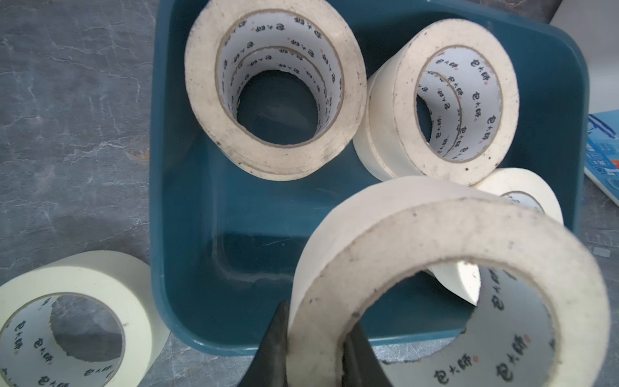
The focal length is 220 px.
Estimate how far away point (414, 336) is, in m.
0.17
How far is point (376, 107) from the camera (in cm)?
17.1
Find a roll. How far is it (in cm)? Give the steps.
Position in the image: (248, 38)
Edges: (187, 90), (366, 90)
Apparent span = 366 - 187 = 179 px
Actual span ≈ 11.3 cm
Distance from the camera = focal length · actual span / apparent span = 220 · 11.3 / 179 = 13.9 cm
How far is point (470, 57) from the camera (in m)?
0.17
